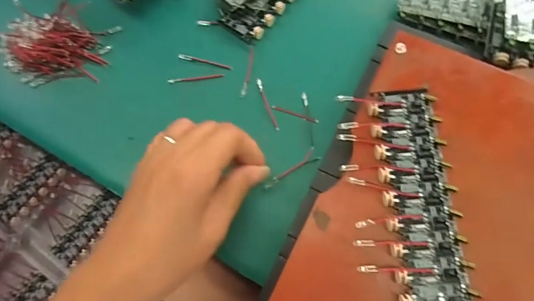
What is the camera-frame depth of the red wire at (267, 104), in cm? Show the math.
Edge pixels: (257, 78), (276, 130)
Real size parallel to the image plane ≈ 4.6 cm
Apparent size = √((276 − 257)² + (130 − 78)²) = 55 px
Focal length ≈ 360 px
Depth = focal length × real size / apparent size = 360 × 4.6 / 55 = 30.1 cm
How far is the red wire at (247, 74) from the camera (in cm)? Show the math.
Edge pixels: (253, 45), (242, 97)
Real size parallel to the image plane ≈ 4.6 cm
Apparent size = √((253 − 242)² + (97 − 45)²) = 53 px
Depth = focal length × real size / apparent size = 360 × 4.6 / 53 = 31.2 cm
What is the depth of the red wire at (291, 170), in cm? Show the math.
Edge pixels: (264, 189), (314, 150)
Real size parallel to the image plane ≈ 5.0 cm
Apparent size = √((314 − 264)² + (189 − 150)²) = 63 px
Depth = focal length × real size / apparent size = 360 × 5.0 / 63 = 28.6 cm
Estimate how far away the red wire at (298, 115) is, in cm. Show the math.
Edge pixels: (271, 106), (318, 122)
Real size parallel to the image plane ≈ 4.1 cm
Apparent size = √((318 − 271)² + (122 − 106)²) = 50 px
Depth = focal length × real size / apparent size = 360 × 4.1 / 50 = 29.5 cm
